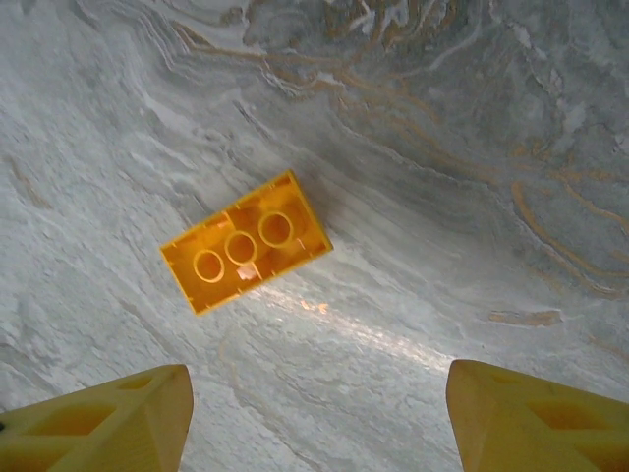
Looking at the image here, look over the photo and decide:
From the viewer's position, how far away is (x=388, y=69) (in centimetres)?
13.7

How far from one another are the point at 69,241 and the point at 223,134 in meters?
0.103

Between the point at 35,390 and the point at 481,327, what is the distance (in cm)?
24.4

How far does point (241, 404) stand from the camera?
0.183 metres

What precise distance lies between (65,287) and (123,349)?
0.045 metres

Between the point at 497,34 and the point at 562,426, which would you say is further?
the point at 497,34

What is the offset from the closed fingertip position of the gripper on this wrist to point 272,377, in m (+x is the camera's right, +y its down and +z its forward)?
(-0.021, 0.029, 0.082)

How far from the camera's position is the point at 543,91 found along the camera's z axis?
4.96 inches

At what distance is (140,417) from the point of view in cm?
6.9

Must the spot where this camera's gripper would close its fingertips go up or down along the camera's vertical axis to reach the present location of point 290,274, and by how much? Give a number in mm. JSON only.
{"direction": "up", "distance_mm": 19}

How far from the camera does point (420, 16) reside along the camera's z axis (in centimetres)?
13.1

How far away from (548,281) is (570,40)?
0.080 meters

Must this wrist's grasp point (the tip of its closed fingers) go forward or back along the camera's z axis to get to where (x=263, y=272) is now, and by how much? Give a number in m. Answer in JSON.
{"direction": "forward", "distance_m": 0.048}

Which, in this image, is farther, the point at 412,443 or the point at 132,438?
the point at 412,443

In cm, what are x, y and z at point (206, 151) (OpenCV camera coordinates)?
(-4.6, -3.6, 16.3)

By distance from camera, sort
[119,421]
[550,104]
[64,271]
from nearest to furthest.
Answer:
[119,421] < [550,104] < [64,271]

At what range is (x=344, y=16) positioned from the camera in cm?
13.8

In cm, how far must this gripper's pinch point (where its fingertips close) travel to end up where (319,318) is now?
7.0

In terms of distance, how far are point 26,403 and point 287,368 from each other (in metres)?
0.172

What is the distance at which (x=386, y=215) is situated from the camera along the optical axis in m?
0.148

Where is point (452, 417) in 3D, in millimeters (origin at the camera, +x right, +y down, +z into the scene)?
(33, 43, 91)

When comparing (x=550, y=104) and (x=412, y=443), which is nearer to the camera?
(x=550, y=104)

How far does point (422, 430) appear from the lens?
0.161 metres

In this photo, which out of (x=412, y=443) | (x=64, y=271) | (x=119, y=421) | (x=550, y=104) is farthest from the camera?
(x=64, y=271)

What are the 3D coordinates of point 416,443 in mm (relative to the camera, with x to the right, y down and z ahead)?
(43, 89, 163)

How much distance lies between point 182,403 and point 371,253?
0.089 meters

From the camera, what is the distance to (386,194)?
0.146m
